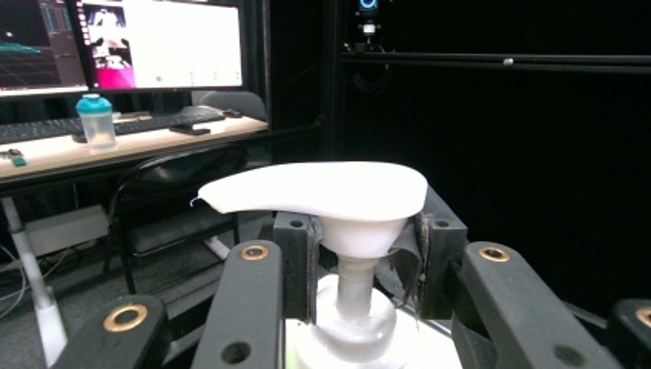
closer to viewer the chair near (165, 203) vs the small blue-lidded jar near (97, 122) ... small blue-lidded jar
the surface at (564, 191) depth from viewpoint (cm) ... 95.2
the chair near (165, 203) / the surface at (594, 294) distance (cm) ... 147.5
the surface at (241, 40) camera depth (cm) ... 153.5
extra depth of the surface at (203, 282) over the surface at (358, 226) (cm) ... 147.9
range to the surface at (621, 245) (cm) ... 89.1
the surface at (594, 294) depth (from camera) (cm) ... 96.2
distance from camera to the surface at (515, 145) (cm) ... 101.3
